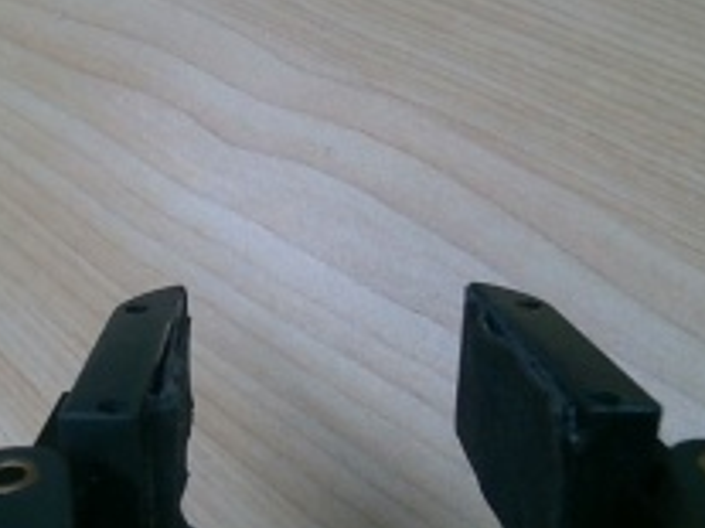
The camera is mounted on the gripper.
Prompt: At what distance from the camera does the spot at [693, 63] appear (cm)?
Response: Depth: 17.8 centimeters.

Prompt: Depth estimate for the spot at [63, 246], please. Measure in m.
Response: It's about 0.160 meters away.

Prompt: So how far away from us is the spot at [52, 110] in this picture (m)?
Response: That's 0.181 meters.

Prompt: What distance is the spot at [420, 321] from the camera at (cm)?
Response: The spot at [420, 321] sits about 14.7 centimeters away.

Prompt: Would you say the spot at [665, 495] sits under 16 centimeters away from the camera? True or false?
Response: True.

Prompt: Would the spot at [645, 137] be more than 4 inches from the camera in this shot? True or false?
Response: True.

